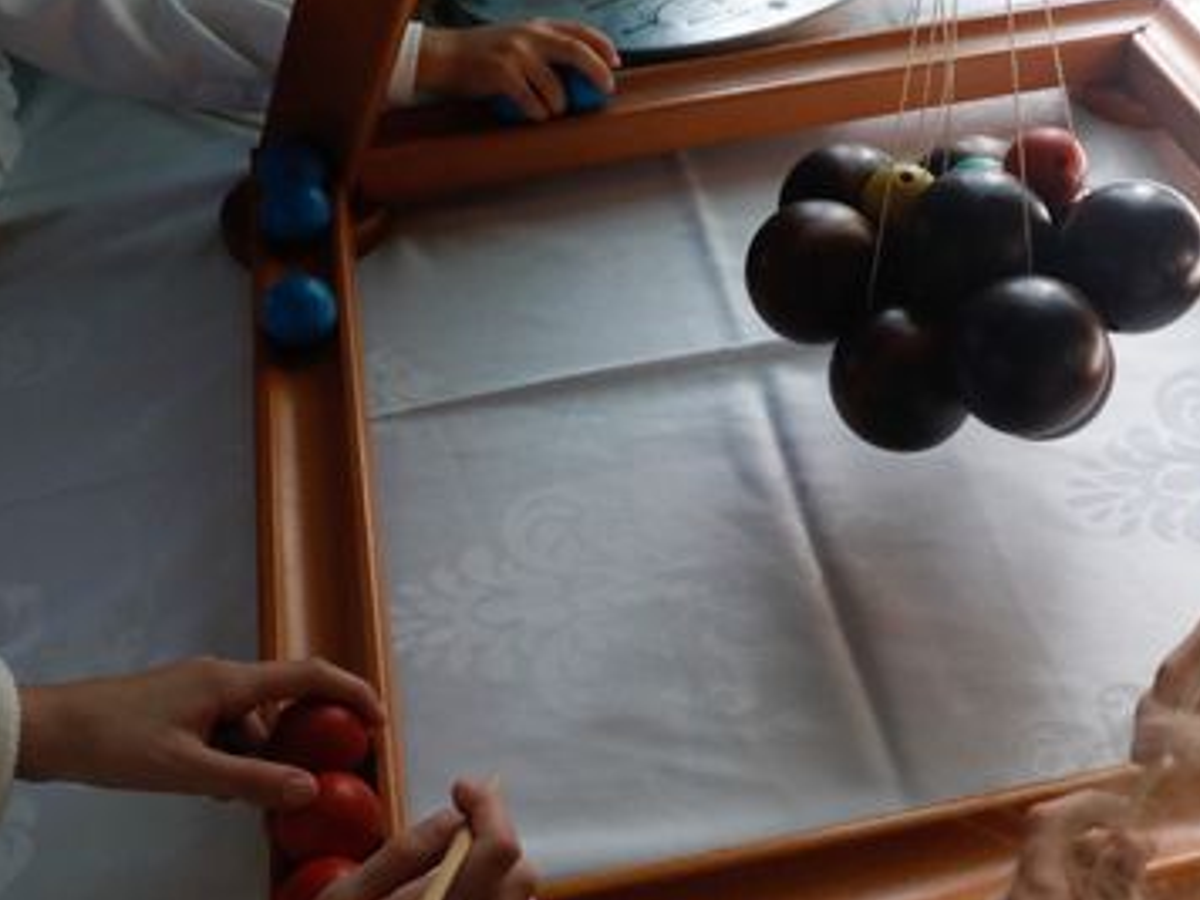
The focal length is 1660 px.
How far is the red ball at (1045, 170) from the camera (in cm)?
78.2
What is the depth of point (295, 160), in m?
0.896
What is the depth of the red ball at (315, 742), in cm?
60.9
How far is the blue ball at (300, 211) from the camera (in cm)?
88.1
